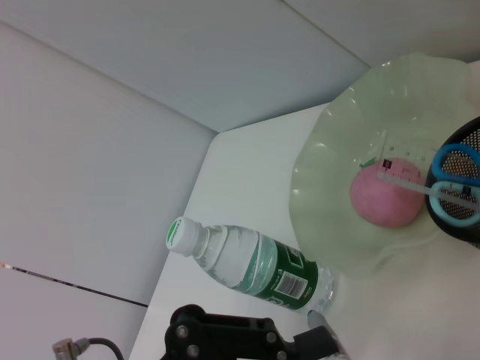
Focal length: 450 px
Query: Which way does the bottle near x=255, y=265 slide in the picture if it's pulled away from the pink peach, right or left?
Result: Left.
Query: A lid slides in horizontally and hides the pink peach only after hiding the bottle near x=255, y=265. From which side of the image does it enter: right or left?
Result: Left.
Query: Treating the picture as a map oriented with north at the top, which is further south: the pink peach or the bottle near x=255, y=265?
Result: The bottle.
